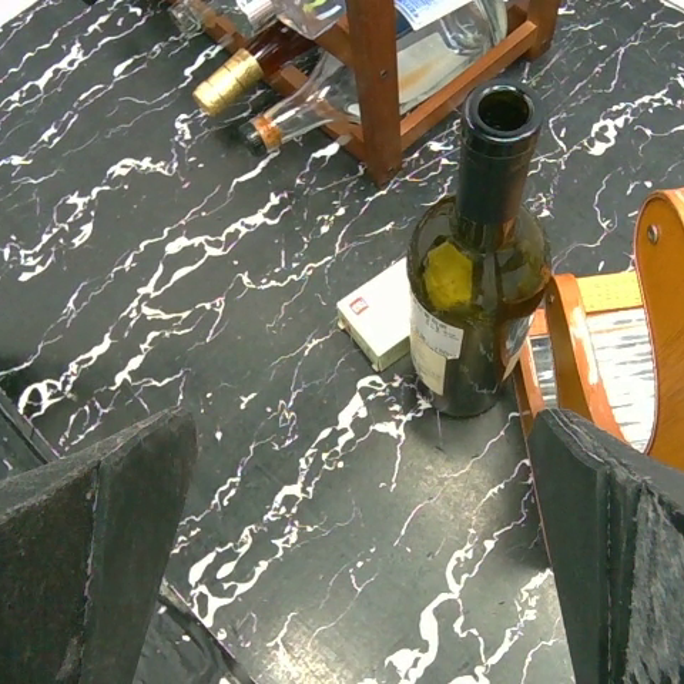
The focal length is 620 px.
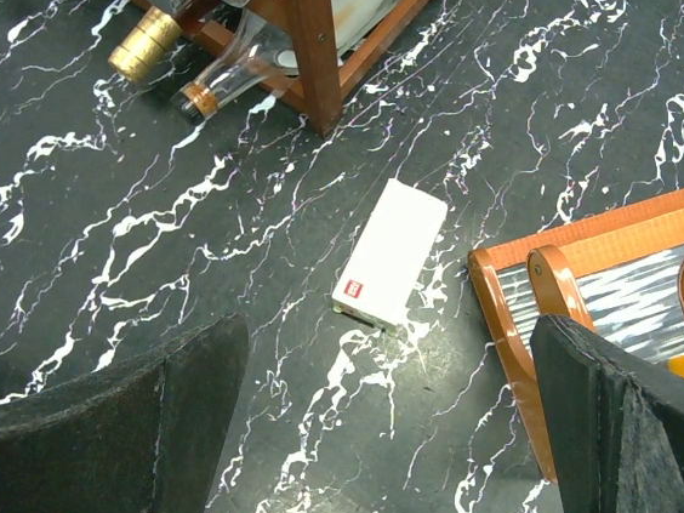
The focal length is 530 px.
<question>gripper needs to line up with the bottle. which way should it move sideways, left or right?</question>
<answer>Left.</answer>
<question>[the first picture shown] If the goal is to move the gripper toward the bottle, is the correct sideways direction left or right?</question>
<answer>Right.</answer>
